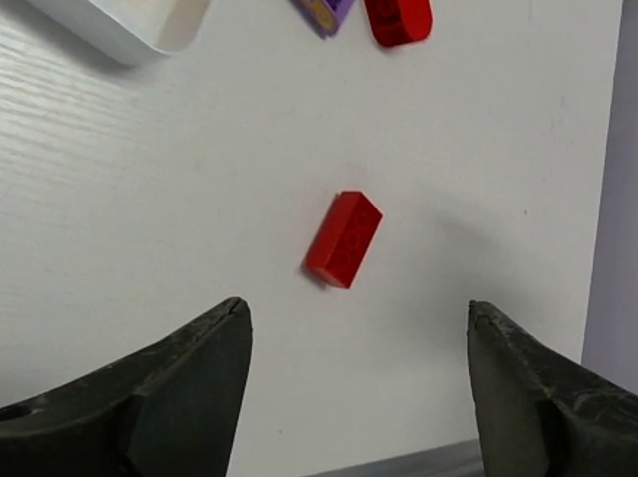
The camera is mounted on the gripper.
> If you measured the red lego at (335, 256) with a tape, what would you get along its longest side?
6.7 cm
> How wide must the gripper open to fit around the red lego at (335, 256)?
3.8 cm
